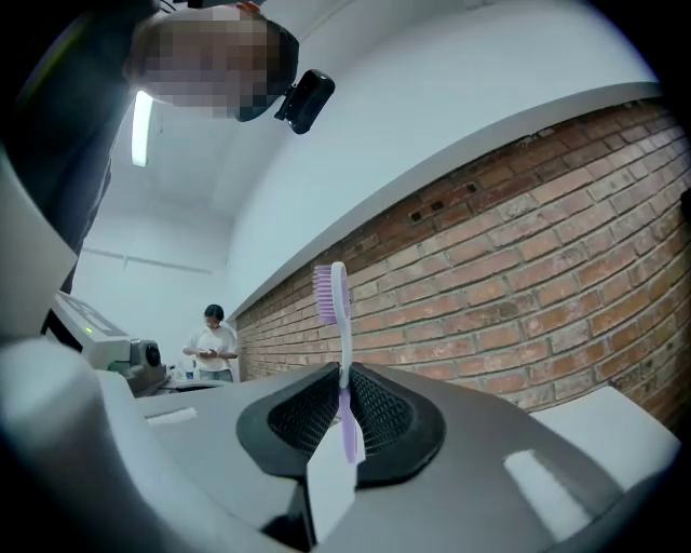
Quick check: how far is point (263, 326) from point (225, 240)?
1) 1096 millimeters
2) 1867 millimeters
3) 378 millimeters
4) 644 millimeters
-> 2
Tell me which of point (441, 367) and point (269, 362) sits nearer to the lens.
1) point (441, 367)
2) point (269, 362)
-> 1
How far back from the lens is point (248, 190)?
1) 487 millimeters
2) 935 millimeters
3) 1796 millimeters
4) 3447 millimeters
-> 3
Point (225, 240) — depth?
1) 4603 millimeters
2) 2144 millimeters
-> 2
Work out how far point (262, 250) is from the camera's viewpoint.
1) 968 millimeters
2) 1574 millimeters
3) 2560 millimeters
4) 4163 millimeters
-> 1
